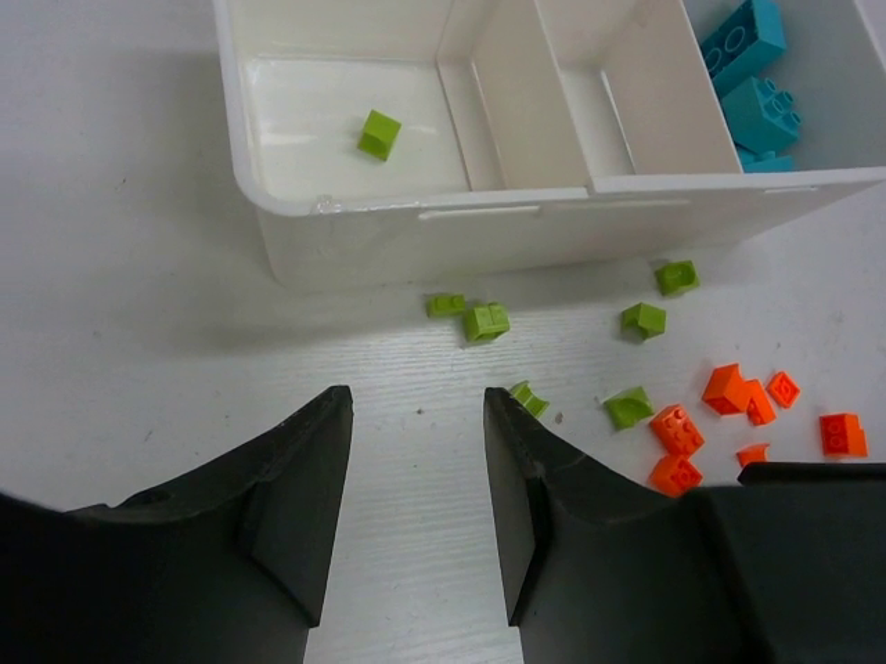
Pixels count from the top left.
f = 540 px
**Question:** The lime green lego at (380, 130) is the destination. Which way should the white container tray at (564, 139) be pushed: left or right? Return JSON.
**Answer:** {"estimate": "left"}

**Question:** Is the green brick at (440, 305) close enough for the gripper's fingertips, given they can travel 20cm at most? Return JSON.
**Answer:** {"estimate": true}

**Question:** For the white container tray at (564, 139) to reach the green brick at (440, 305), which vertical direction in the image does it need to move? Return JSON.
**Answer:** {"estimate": "down"}

